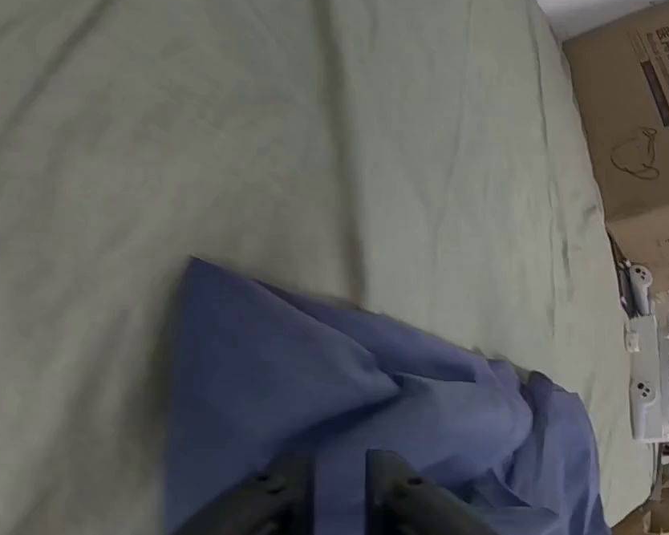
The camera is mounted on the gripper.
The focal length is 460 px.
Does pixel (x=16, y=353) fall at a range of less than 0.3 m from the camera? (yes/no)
Yes.

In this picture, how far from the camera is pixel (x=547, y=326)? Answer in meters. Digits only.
0.434

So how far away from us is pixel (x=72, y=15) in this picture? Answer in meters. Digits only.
0.144

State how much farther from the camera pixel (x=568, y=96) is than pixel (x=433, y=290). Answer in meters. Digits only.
0.597

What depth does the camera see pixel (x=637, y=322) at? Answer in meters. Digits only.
0.887

